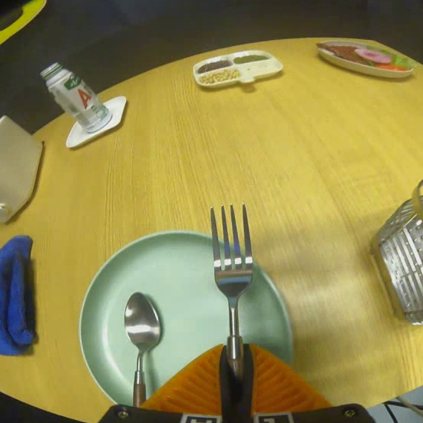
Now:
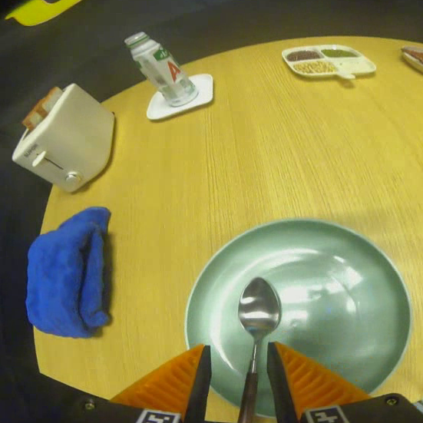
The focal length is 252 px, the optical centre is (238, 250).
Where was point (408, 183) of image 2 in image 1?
[297, 181]
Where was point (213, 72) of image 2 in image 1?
[128, 94]
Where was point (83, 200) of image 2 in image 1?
[12, 230]
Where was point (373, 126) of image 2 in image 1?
[265, 128]
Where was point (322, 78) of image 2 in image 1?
[225, 86]
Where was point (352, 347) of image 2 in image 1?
hidden
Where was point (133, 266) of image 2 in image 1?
[49, 288]
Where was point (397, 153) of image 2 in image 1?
[287, 152]
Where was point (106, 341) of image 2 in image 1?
[37, 357]
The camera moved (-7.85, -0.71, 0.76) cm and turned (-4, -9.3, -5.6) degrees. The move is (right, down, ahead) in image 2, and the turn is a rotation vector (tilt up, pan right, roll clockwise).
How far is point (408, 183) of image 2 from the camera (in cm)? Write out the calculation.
In image 1: (297, 181)
Lens distortion: too large to triangulate
Depth by eye: about 22.2 cm
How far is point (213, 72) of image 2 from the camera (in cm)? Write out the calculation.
In image 1: (128, 94)
Lens distortion: too large to triangulate
Depth by eye: about 42.1 cm
